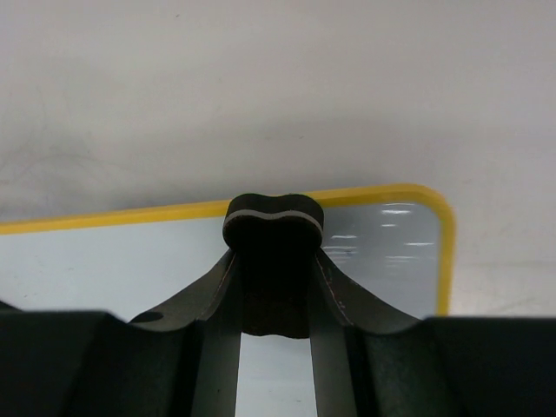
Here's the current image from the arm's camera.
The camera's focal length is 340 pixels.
In this picture, how far from the camera is the point at <311, 50>? Use mm. Answer in JSON.

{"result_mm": 311}

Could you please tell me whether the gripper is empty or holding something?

The gripper appears to be holding a small dark object between its fingers.

Ranking the point at <33, 138> and the small black eraser block at <274, 228> by distance from the camera, which comes out farther? Answer in JSON.

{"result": "point at <33, 138>"}

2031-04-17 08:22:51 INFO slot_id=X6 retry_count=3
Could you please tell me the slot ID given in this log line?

The slot ID is X6.

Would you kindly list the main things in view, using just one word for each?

Gripper, block, board, surface

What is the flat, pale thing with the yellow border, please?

It looks like a whiteboard or a similar flat panel with a yellow frame.

